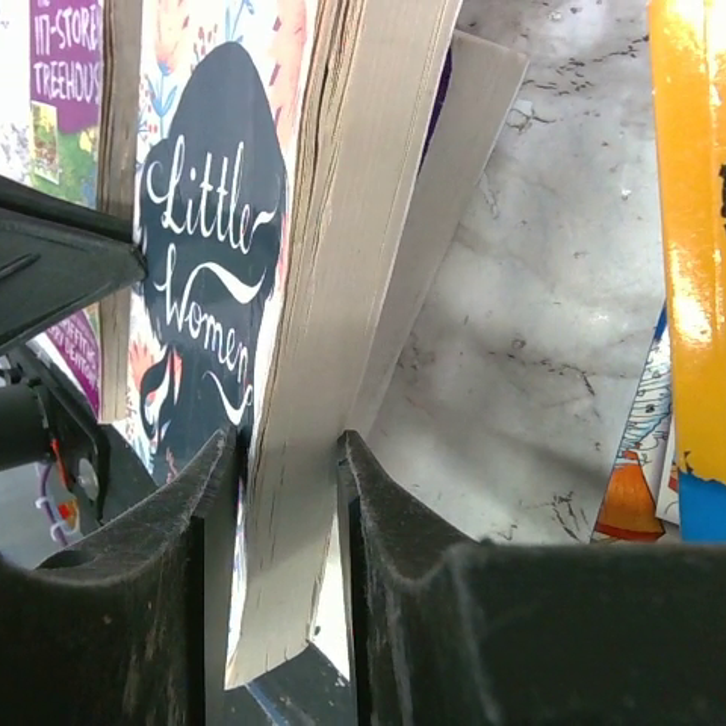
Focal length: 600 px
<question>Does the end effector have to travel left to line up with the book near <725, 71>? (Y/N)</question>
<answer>N</answer>
